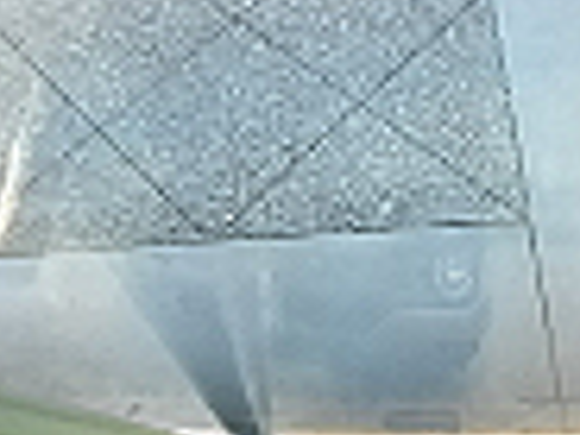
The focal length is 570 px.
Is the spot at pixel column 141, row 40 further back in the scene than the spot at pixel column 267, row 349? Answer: yep
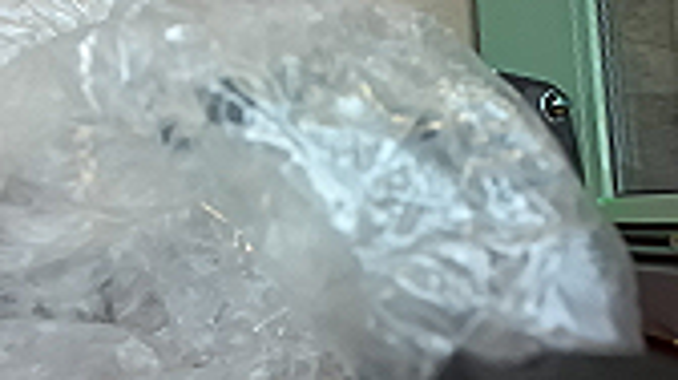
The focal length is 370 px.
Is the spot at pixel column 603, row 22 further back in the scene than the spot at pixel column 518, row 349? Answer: yep
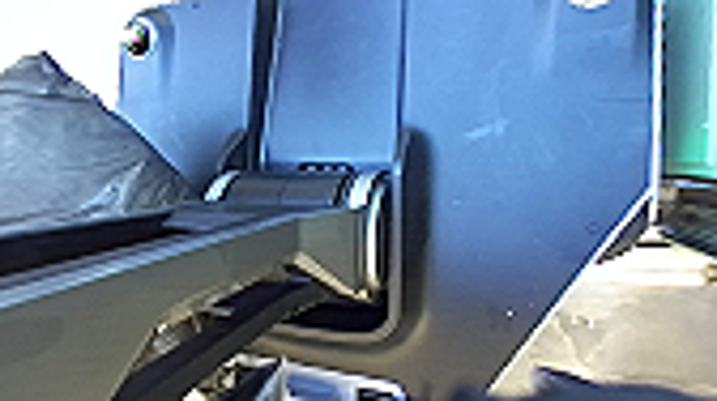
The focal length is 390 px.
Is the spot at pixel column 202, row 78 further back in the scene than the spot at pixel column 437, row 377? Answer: yep
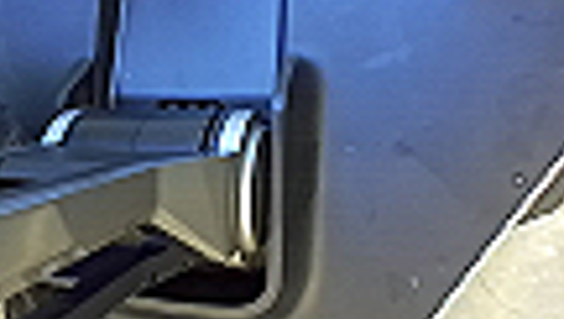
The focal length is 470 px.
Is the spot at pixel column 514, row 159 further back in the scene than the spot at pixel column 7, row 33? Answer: nope
